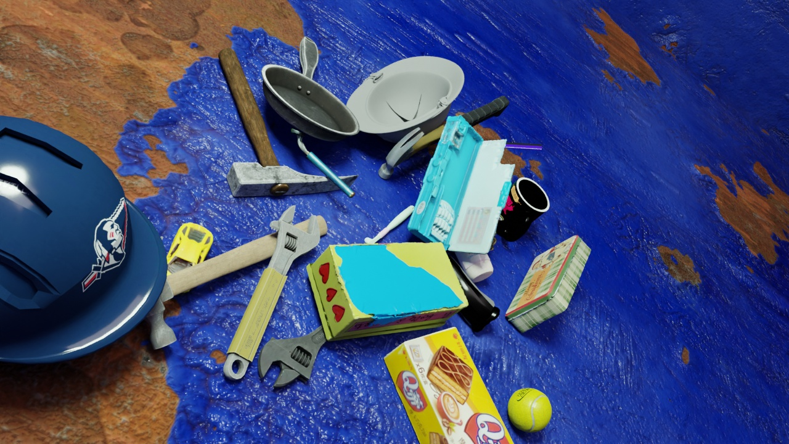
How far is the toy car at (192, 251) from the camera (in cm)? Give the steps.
Endpoints: (190, 222), (167, 275)
Actual size ≈ 7.5 cm
Apparent size = √((190 - 167)² + (275 - 222)²) = 58 px
Focal length ≈ 570 px
Depth = focal length × actual size / apparent size = 570 × 7.5 / 58 = 73.7 cm
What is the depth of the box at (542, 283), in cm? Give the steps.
Endpoints: (576, 235), (524, 332)
Actual size ≈ 20.1 cm
Apparent size = √((576 - 524)² + (332 - 235)²) = 110 px
Depth = focal length × actual size / apparent size = 570 × 20.1 / 110 = 104.2 cm
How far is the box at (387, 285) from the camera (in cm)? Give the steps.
Endpoints: (314, 297), (458, 279)
Actual size ≈ 21.5 cm
Apparent size = √((458 - 314)² + (297 - 279)²) = 145 px
Depth = focal length × actual size / apparent size = 570 × 21.5 / 145 = 84.5 cm
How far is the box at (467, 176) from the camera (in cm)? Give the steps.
Endpoints: (464, 118), (423, 241)
Actual size ≈ 22.3 cm
Apparent size = √((464 - 423)² + (241 - 118)²) = 130 px
Depth = focal length × actual size / apparent size = 570 × 22.3 / 130 = 97.8 cm
